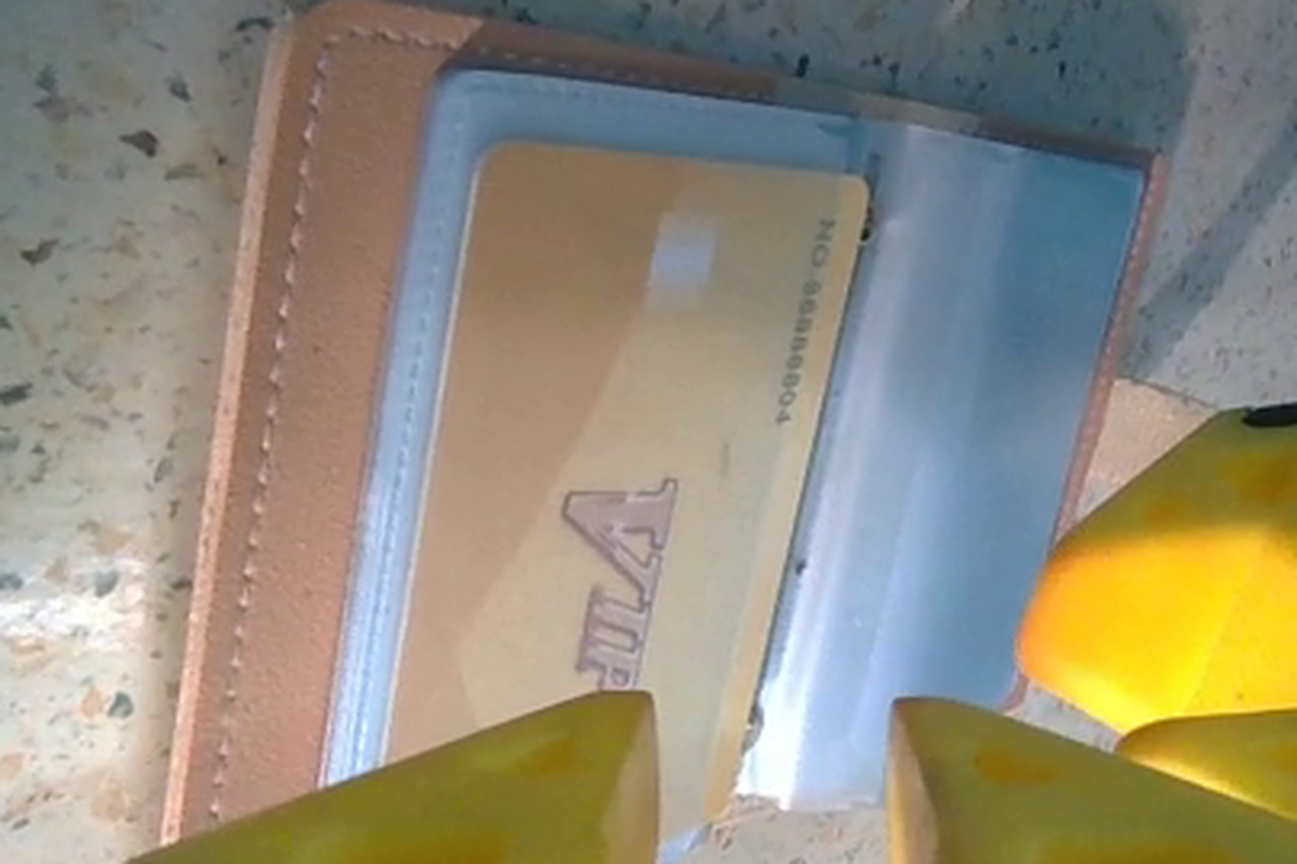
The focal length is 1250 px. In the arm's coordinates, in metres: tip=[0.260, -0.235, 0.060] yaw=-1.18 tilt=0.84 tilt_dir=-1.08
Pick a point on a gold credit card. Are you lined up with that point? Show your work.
Gold credit card: pixel (611, 467)
Where the gripper would land if lowered vertically: (456, 554)
Offset right in the image ~ 0.018 m
Offset up in the image ~ 0.002 m
Image right, in the arm's axes = (cos(yaw), sin(yaw)) = (cos(-1.18), sin(-1.18)) = (0.381, -0.925)
Image up, in the arm's axes = (-sin(yaw), cos(yaw)) = (0.925, 0.381)
Move = offset right * image right + offset up * image up = 0.018 * (0.381, -0.925) + 0.002 * (0.925, 0.381) = (0.009, -0.016) m
Goal = tip + move = (0.260, -0.235) + (0.009, -0.016) = (0.269, -0.251) m
Length of the move = sqrt(0.009**2 + (-0.016)**2) = 0.018 m
Lined up (within 0.02 m)? 0.018 < 0.02, so yes
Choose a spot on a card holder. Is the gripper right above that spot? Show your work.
Card holder: pixel (306, 467)
Where the gripper would land if lowered vertically: (456, 554)
Offset right in the image ~ -0.012 m
Offset up in the image ~ 0.013 m
Image right, in the arm's axes = (cos(yaw), sin(yaw)) = (cos(-1.18), sin(-1.18)) = (0.381, -0.925)
Image up, in the arm's axes = (-sin(yaw), cos(yaw)) = (0.925, 0.381)
Move = offset right * image right + offset up * image up = -0.012 * (0.381, -0.925) + 0.013 * (0.925, 0.381) = (0.007, 0.016) m
Goal = tip + move = (0.260, -0.235) + (0.007, 0.016) = (0.267, -0.219) m
Length of the move = sqrt(0.007**2 + 0.016**2) = 0.017 m
Lined up (within 0.02 m)? 0.017 < 0.02, so yes
